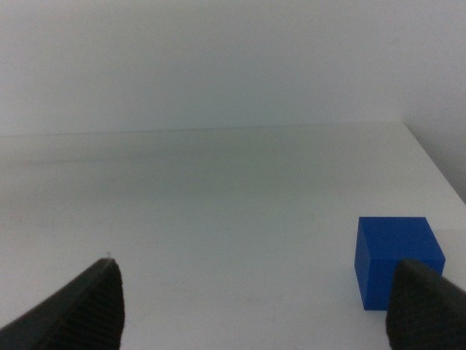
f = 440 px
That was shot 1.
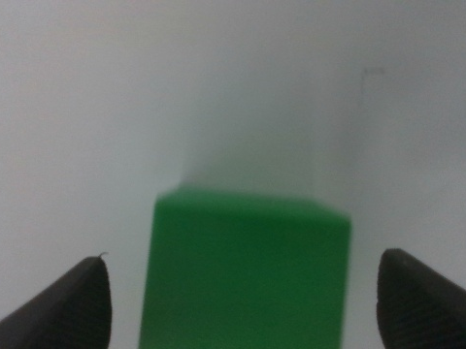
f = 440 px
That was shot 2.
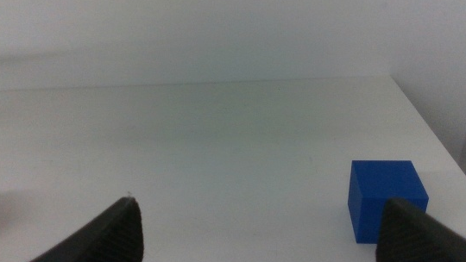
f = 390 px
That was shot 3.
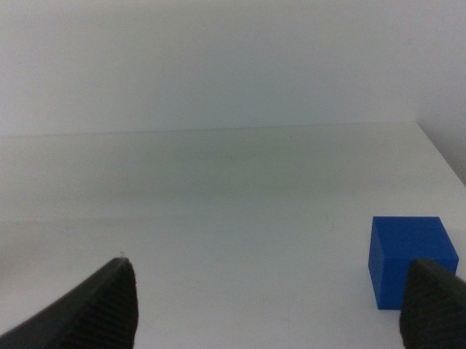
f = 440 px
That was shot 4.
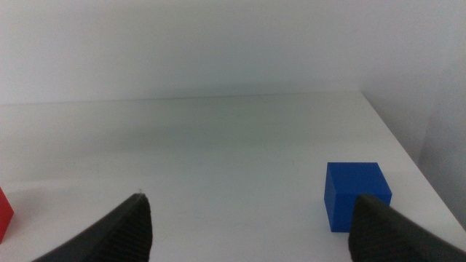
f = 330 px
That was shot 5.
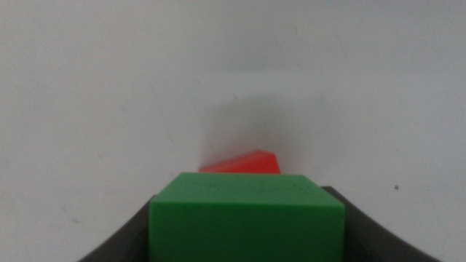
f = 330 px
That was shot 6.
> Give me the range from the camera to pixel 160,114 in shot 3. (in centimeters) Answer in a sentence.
Along the camera's viewing axis, pixel 160,114 in shot 3 is 55.8 centimetres out.
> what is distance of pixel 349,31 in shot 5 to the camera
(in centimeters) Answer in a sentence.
The image puts pixel 349,31 in shot 5 at a depth of 60.1 centimetres.
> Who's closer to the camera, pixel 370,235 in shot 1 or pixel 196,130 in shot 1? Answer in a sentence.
From the camera's viewpoint, the closer of pixel 370,235 in shot 1 and pixel 196,130 in shot 1 is pixel 370,235 in shot 1.
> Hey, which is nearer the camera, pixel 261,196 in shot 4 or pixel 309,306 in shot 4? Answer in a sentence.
Of pixel 261,196 in shot 4 and pixel 309,306 in shot 4, the shallower in depth is pixel 309,306 in shot 4.
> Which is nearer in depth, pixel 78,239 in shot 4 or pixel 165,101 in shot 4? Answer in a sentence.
The nearer to the camera, of pixel 78,239 in shot 4 and pixel 165,101 in shot 4, is pixel 78,239 in shot 4.
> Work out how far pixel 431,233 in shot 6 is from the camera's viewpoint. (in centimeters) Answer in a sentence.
Pixel 431,233 in shot 6 lies at roughly 27.9 centimetres from the camera.
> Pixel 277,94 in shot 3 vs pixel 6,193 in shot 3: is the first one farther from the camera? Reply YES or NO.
YES
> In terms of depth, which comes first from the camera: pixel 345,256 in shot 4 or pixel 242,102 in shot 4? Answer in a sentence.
Looking at pixel 345,256 in shot 4 and pixel 242,102 in shot 4, what sits nearer the lens is pixel 345,256 in shot 4.
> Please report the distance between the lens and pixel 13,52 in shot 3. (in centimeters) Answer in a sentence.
The distance from the camera to pixel 13,52 in shot 3 is 64.4 centimetres.
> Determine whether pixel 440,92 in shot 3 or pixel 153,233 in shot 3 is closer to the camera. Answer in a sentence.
Of pixel 440,92 in shot 3 and pixel 153,233 in shot 3, the lower depth value goes to pixel 153,233 in shot 3.
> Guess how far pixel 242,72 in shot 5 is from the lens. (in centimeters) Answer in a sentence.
The scene depth at pixel 242,72 in shot 5 is 64.1 centimetres.
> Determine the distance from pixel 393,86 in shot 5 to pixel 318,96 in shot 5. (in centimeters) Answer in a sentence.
As the crow flies, pixel 393,86 in shot 5 to pixel 318,96 in shot 5 is 15.2 centimetres.
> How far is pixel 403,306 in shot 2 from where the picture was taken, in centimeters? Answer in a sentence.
The camera sees pixel 403,306 in shot 2 at a depth of 10.4 centimetres.
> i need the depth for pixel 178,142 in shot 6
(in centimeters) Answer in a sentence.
The z-distance from the camera to pixel 178,142 in shot 6 is 25.0 centimetres.
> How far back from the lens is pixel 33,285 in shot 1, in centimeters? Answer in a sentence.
The camera sees pixel 33,285 in shot 1 at a depth of 37.4 centimetres.
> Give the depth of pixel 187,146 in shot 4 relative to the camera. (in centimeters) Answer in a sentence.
Measured from the camera, pixel 187,146 in shot 4 is 60.5 centimetres away.
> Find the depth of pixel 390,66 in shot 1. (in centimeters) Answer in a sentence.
The estimated depth of pixel 390,66 in shot 1 from the camera is 61.7 centimetres.
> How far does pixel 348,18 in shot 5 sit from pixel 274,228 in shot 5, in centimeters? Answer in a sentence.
The distance from pixel 274,228 in shot 5 to pixel 348,18 in shot 5 is 41.8 centimetres.
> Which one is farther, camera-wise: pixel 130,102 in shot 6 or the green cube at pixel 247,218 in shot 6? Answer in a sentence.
For pixel 130,102 in shot 6 versus the green cube at pixel 247,218 in shot 6, the deeper object is pixel 130,102 in shot 6.
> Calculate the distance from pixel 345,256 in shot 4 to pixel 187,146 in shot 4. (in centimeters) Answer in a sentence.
A straight line from pixel 345,256 in shot 4 to pixel 187,146 in shot 4 would be 28.8 centimetres long.
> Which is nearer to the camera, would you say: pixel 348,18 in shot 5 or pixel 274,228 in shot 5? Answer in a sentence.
Between pixel 348,18 in shot 5 and pixel 274,228 in shot 5, the lens is nearest to pixel 274,228 in shot 5.
